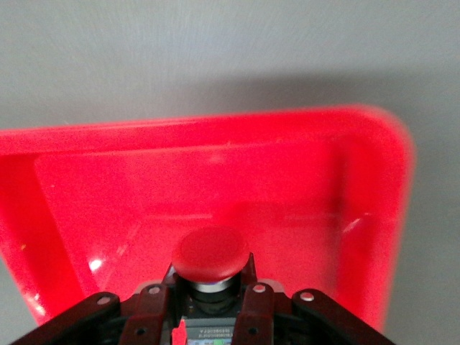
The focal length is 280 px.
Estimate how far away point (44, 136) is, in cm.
15.6
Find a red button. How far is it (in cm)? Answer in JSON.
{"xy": [211, 254], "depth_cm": 13.1}
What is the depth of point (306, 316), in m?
0.102
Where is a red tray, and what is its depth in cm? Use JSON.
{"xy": [99, 199], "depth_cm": 20.3}
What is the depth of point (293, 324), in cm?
10.6
